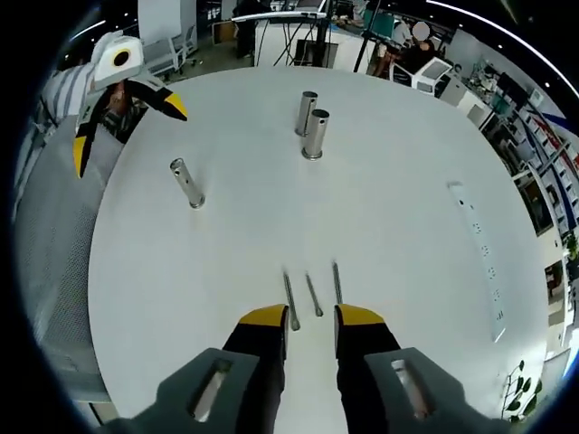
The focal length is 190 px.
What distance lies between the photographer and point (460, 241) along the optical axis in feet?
0.675

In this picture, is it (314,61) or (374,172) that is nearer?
(374,172)

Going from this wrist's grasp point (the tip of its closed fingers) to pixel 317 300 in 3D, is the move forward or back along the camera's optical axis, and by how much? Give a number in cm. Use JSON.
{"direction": "forward", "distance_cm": 3.2}

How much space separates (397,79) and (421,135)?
1782 mm

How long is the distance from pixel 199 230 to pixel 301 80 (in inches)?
15.58

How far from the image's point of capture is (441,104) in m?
0.494

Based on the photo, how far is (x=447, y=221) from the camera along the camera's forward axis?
8.60 inches

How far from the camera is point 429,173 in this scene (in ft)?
0.847

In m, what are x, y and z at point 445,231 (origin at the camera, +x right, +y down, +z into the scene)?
(0.198, 0.014, 0.209)

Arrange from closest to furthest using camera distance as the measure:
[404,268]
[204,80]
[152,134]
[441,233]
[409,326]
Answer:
[409,326]
[404,268]
[441,233]
[152,134]
[204,80]

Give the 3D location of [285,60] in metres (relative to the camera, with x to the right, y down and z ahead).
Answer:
(-0.147, -1.501, 1.302)

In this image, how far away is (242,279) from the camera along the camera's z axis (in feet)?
0.520

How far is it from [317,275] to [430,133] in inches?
15.99

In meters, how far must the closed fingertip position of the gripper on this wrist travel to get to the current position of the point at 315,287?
0.039

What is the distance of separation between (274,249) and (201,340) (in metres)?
0.111

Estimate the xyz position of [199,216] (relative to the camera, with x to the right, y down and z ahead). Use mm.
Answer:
(-106, -6, 180)

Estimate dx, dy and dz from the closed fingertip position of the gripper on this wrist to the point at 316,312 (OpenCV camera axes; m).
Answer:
(0.009, 0.016, 0.028)

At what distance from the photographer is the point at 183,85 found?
328 millimetres

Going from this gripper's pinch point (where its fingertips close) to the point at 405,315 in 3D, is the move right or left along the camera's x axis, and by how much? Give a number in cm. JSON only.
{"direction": "right", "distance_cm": 10.2}

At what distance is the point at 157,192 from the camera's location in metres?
0.187

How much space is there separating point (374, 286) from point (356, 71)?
194.9cm

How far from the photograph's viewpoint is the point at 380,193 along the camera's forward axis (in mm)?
220

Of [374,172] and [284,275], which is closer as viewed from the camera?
[284,275]

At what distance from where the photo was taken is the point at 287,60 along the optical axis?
1297mm

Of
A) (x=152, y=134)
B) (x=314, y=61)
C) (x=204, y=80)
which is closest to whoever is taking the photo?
(x=152, y=134)

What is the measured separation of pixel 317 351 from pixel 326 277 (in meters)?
0.069
